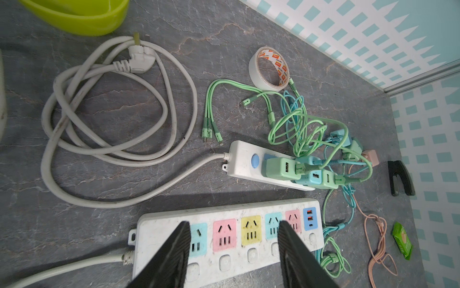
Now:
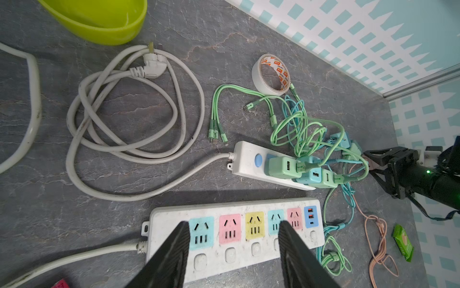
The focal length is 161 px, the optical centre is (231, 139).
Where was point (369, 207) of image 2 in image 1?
[369, 206]
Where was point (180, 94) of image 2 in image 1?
[170, 90]
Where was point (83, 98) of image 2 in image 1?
[58, 95]
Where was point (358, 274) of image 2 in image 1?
[357, 275]
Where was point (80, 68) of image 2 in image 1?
[57, 62]
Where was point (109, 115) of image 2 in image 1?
[91, 114]
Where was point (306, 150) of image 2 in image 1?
[306, 149]
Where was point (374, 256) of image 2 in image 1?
[374, 255]
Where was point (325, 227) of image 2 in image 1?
[324, 228]
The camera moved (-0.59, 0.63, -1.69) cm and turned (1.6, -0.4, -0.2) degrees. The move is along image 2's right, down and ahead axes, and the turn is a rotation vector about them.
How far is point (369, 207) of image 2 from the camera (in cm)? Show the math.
Match in image 1: (369, 206)
Lens distortion: small
With the camera's turn undone = (369, 206) rotated by (-1.6, 0.4, 0.2) degrees = (372, 212)
Parallax in y = 212 - 207 = 5 px, too small to triangulate
Depth ~ 44.2 cm
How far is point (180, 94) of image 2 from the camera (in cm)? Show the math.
Match in image 1: (170, 90)
Lens distortion: small
With the camera's turn undone = (170, 90) rotated by (-1.6, 0.4, 0.2) degrees = (172, 95)
Parallax in x = 172 - 180 = -8 px, too small to triangulate
Depth ~ 25.8 cm
